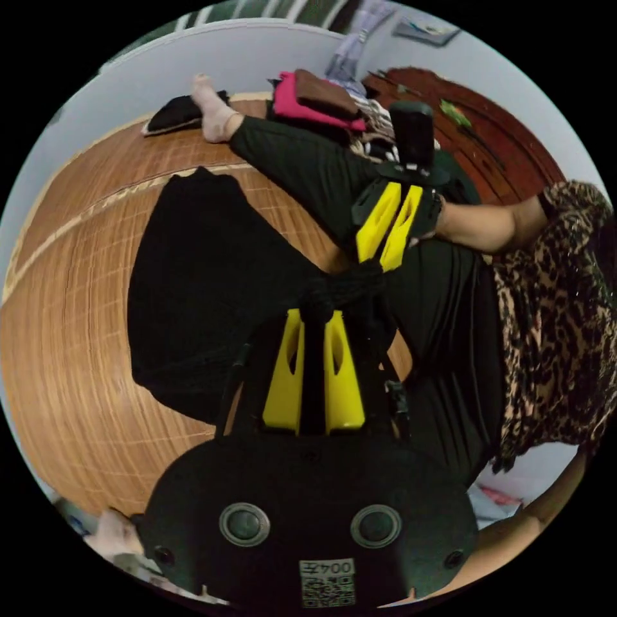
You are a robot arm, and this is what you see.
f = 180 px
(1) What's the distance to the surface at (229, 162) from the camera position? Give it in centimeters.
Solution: 42.6
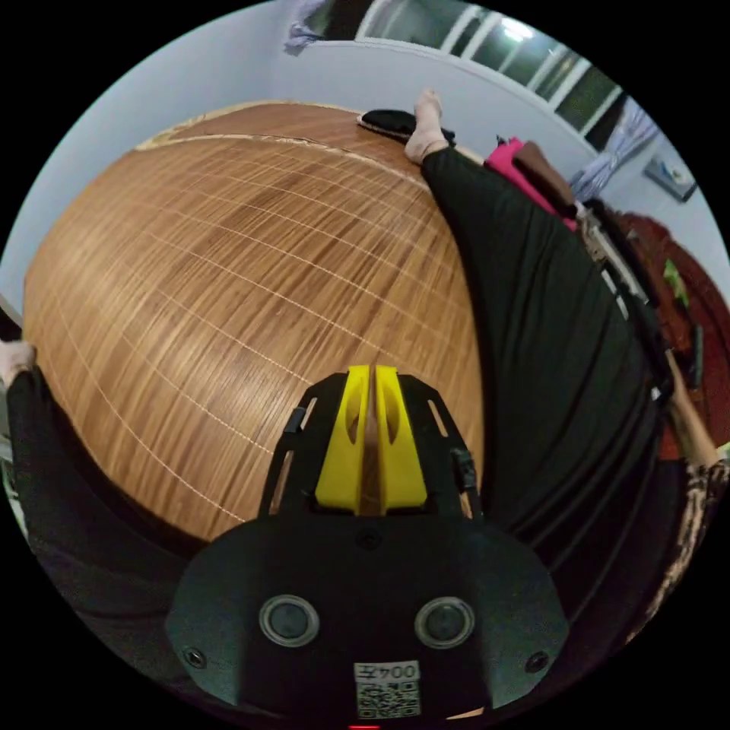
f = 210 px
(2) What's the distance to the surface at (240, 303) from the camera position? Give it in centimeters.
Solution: 28.2
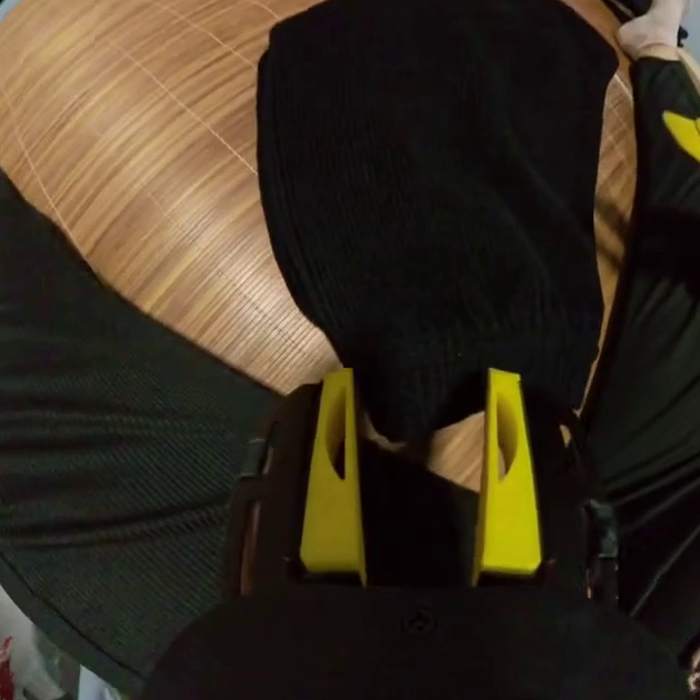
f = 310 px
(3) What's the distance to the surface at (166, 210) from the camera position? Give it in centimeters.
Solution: 25.1
